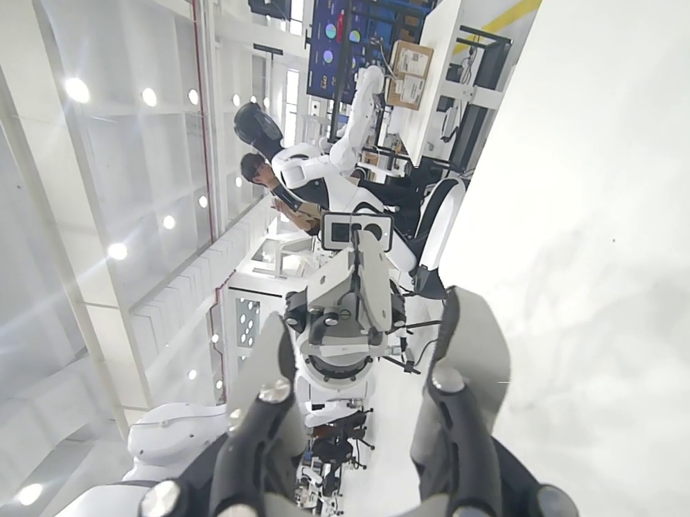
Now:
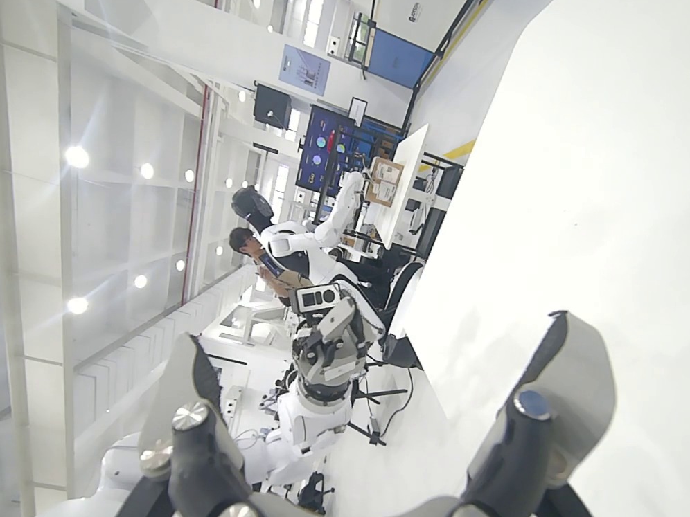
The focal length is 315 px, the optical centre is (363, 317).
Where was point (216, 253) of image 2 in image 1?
[236, 185]
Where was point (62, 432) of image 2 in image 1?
[133, 367]
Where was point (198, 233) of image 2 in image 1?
[214, 164]
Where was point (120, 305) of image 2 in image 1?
[156, 247]
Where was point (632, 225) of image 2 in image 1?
out of view
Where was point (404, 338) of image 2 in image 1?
[435, 270]
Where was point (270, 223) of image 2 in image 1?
[280, 147]
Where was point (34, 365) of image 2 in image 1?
[95, 309]
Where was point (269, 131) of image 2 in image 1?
[271, 26]
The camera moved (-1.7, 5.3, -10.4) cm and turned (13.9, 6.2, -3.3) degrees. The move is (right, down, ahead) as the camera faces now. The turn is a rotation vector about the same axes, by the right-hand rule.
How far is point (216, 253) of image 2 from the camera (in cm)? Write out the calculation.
In image 1: (236, 185)
Lens distortion: small
Corrected for the turn = (236, 185) rotated by (-13.9, -6.2, 3.3) degrees = (211, 256)
Shift in x = 211 - 216 = -5 px, too small to triangulate
Depth by eye ≈ 624.4 cm
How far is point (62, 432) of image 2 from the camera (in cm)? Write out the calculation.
In image 1: (133, 367)
Lens distortion: too large to triangulate
Depth by eye ≈ 394.9 cm
